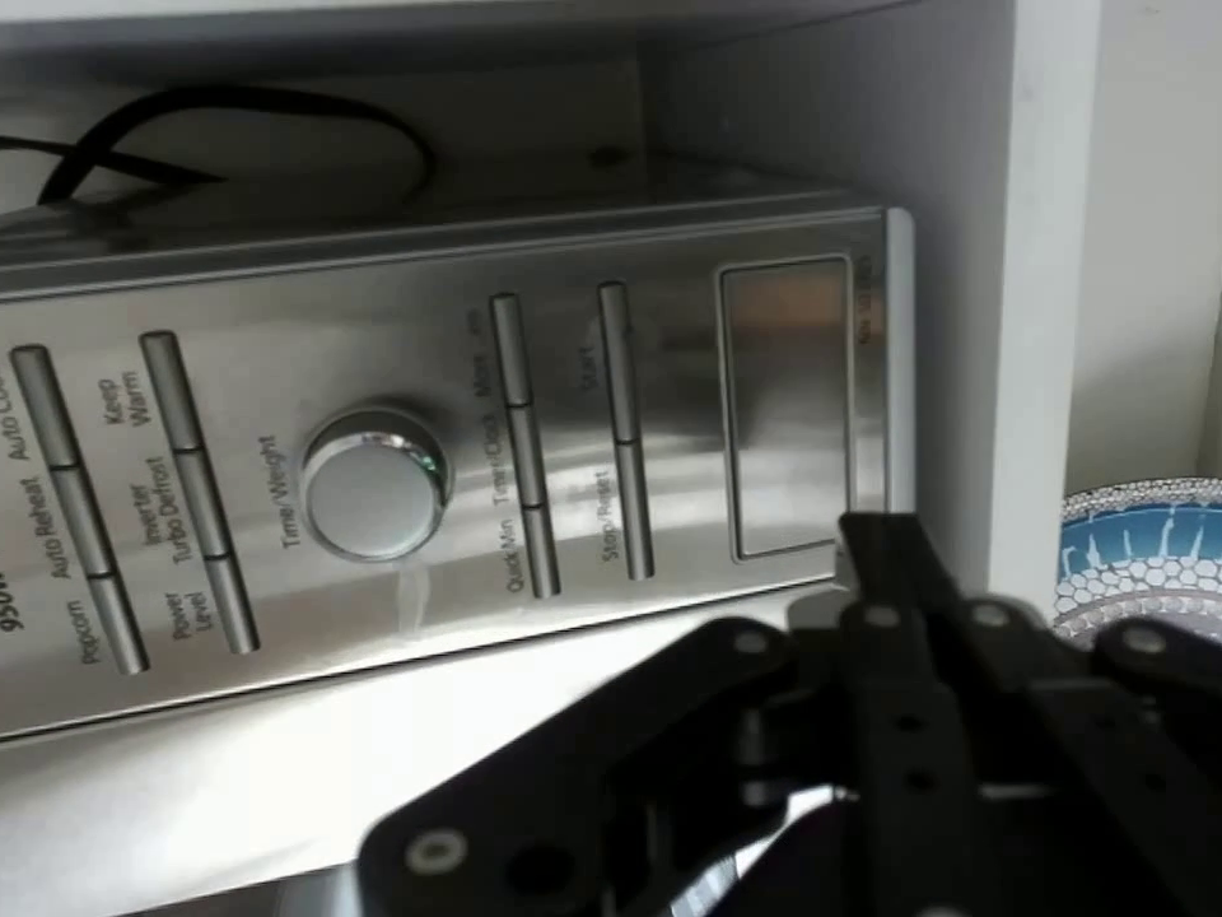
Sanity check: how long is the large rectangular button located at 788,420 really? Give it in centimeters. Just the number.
6.5
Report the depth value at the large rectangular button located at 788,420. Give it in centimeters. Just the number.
20.7
